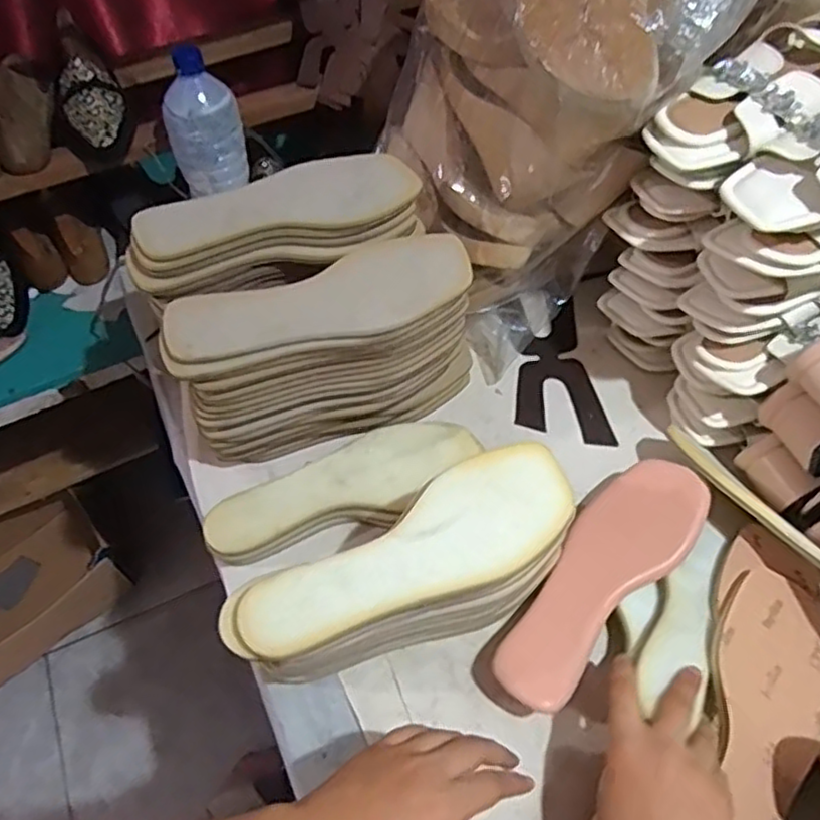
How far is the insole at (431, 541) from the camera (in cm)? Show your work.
Opposite edges: (242, 641), (567, 478)
Actual span ≈ 23.6 cm
Apparent span = √((567 − 242)² + (641 − 478)²) = 364 px
Focal length ≈ 680 px
Depth = focal length × actual span ÷ apparent span = 680 × 23.6 ÷ 364 = 44.1 cm
